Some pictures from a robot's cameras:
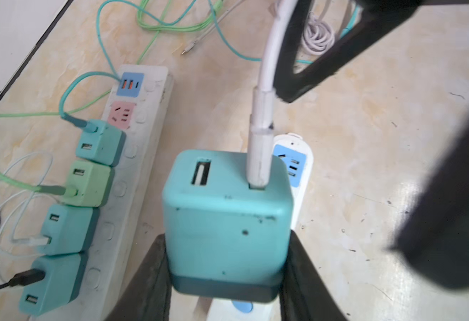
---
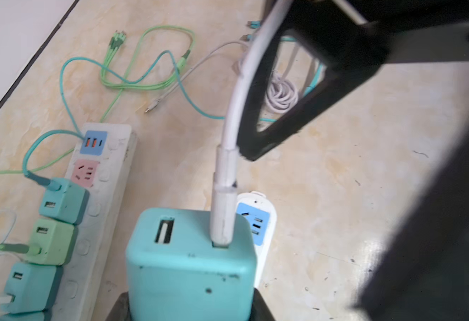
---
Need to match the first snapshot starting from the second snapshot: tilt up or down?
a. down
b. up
a
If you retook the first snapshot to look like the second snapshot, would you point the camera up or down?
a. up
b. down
a
